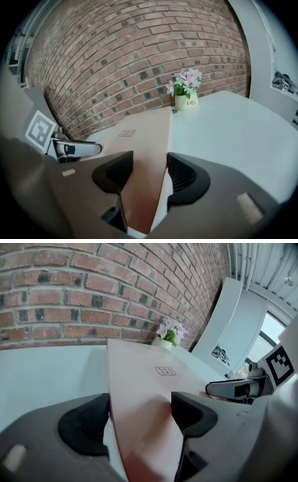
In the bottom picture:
**Question:** how far behind the spot at x=178, y=383, depth-wise, is the spot at x=209, y=354, in mm?
**Answer:** 918mm

**Question:** how far behind the folder at x=149, y=380, depth-wise, is the spot at x=119, y=332, in mm?
**Answer:** 224mm

**Question:** how far behind the spot at x=142, y=400, depth-wise, is the spot at x=185, y=385, in mm?
**Answer:** 42mm

**Question:** Depth reading at the spot at x=75, y=374, in mm?
**Answer:** 171mm

